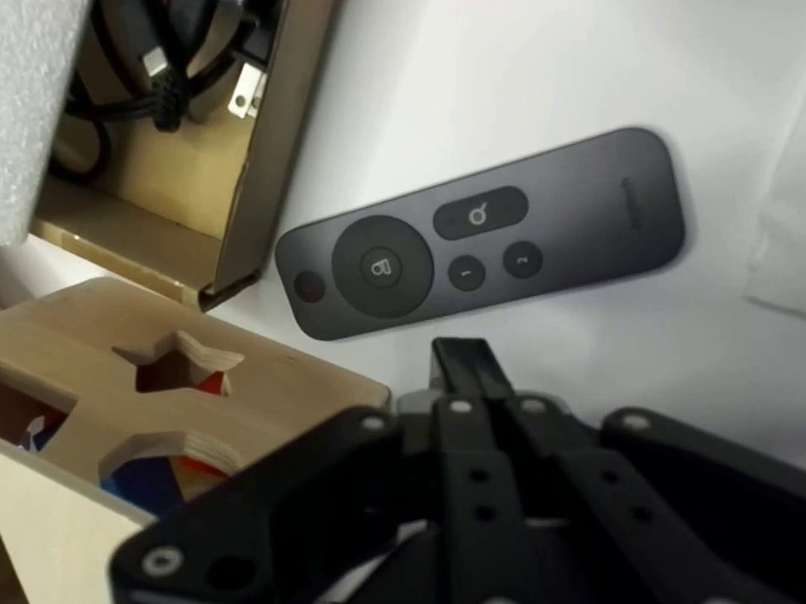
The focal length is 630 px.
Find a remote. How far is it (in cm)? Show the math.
Pixel: (560, 220)
Edges: (290, 302), (676, 187)
Apparent size = √((676 - 290)² + (302 - 187)²) = 403 px
Physical size ≈ 14.2 cm
Distance from the camera = focal length × physical size / apparent size = 630 × 14.2 / 403 = 22.2 cm
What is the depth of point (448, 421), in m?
0.12
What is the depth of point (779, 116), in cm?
18.6
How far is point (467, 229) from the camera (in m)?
0.22
